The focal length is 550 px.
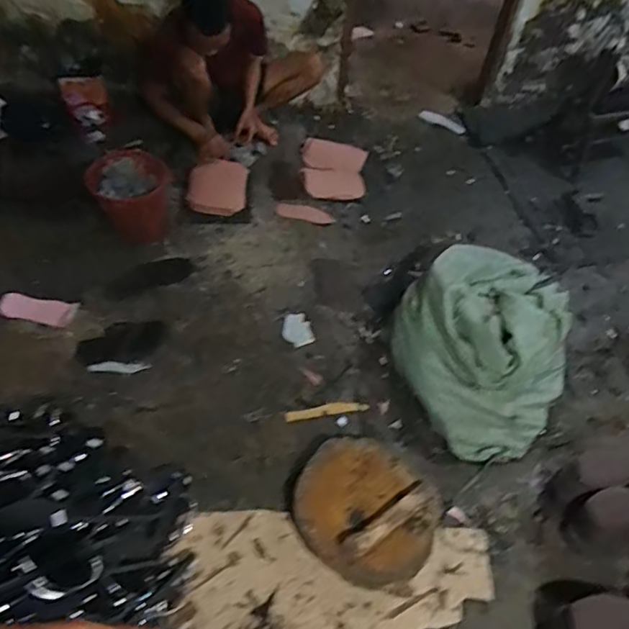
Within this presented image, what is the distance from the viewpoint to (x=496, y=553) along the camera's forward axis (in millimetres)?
1373

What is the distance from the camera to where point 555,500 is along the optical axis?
1.43 m

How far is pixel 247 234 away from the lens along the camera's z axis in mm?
1981

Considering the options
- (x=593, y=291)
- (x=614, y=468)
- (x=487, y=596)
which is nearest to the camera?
(x=487, y=596)

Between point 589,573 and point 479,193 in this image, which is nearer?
point 589,573

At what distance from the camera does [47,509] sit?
38.28 inches

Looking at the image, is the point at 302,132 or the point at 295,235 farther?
the point at 302,132

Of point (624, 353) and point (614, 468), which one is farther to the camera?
point (624, 353)

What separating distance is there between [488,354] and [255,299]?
0.76m

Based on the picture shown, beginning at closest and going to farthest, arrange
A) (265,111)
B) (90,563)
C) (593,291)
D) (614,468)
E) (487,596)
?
1. (90,563)
2. (487,596)
3. (614,468)
4. (593,291)
5. (265,111)

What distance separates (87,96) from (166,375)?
1.25 metres

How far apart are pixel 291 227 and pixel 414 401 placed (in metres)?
0.82

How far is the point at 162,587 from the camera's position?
1.18 metres

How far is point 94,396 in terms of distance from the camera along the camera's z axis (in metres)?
1.52

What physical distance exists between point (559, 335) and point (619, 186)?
50.65 inches

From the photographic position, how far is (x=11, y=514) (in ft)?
3.11

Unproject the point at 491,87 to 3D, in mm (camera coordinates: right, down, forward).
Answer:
(854, -1098, 2647)

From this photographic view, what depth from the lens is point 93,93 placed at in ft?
7.05

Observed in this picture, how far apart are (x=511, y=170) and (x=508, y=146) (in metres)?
0.12

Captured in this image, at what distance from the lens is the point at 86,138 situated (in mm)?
2213

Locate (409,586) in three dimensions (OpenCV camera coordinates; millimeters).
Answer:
(227, 650, 1305)

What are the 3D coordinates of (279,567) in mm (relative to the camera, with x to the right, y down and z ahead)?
(-83, 600, 1299)

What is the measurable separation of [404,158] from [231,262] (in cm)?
104.8
